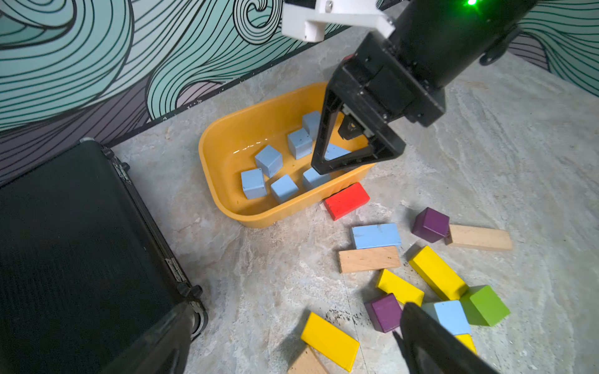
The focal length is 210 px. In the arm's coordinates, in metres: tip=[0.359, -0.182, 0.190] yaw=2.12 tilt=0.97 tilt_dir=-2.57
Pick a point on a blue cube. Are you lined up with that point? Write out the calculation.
Blue cube: pixel (451, 315)
Where the gripper would land, going straight down: (301, 312)
Offset right in the picture ≈ 0.161 m
Offset up in the picture ≈ -0.005 m
Picture right, in the arm's axes = (cos(yaw), sin(yaw)) = (cos(2.12), sin(2.12)) = (-0.522, 0.853)
Picture up, in the arm's axes = (-sin(yaw), cos(yaw)) = (-0.853, -0.522)
Move = offset right * picture right + offset up * picture up = 0.161 * (-0.522, 0.853) + (-0.005) * (-0.853, -0.522) = (-0.080, 0.140) m
New position = tip + move = (0.359, -0.182) + (-0.080, 0.140) = (0.279, -0.042) m
Length of the move = sqrt((-0.080)^2 + 0.140^2) = 0.161 m
Lined up (within 0.02 m)? 0.161 >= 0.02, so no
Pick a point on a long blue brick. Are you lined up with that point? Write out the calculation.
Long blue brick: pixel (376, 235)
Where the gripper would land, going straight down: (301, 312)
Offset right in the picture ≈ 0.101 m
Offset up in the picture ≈ 0.083 m
Picture right, in the arm's axes = (cos(yaw), sin(yaw)) = (cos(2.12), sin(2.12)) = (-0.522, 0.853)
Picture up, in the arm's axes = (-sin(yaw), cos(yaw)) = (-0.853, -0.522)
Move = offset right * picture right + offset up * picture up = 0.101 * (-0.522, 0.853) + 0.083 * (-0.853, -0.522) = (-0.124, 0.043) m
New position = tip + move = (0.359, -0.182) + (-0.124, 0.043) = (0.235, -0.139) m
Length of the move = sqrt((-0.124)^2 + 0.043^2) = 0.131 m
Lined up (within 0.02 m)? 0.131 >= 0.02, so no
